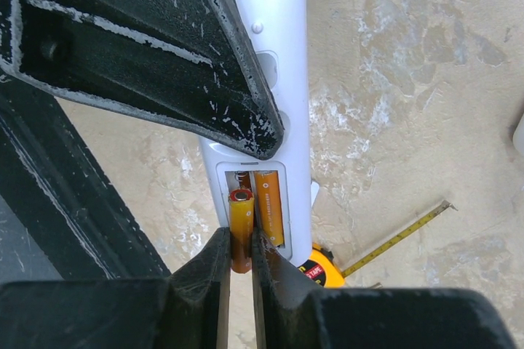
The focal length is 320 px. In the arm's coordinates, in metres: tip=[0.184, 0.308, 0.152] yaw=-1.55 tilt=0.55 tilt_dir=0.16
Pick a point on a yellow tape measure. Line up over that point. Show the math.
Yellow tape measure: pixel (445, 205)
Going straight down, the gripper lands at: (256, 167)
Gap right in the picture ≈ 0.163 m
Gap up in the picture ≈ -0.028 m
Picture right, in the arm's axes = (cos(yaw), sin(yaw)) = (cos(-1.55), sin(-1.55)) = (0.021, -1.000)
Picture up, in the arm's axes = (-sin(yaw), cos(yaw)) = (1.000, 0.021)
Move = gap right × picture right + gap up × picture up = 0.163 × (0.021, -1.000) + (-0.028) × (1.000, 0.021) = (-0.025, -0.164) m
Target = tip + move = (0.184, 0.308) + (-0.025, -0.164) = (0.159, 0.144) m
Length of the move = √((-0.025)² + (-0.164)²) = 0.166 m
Lined up already (within 0.02 m)? 0.166 ≥ 0.02, so no
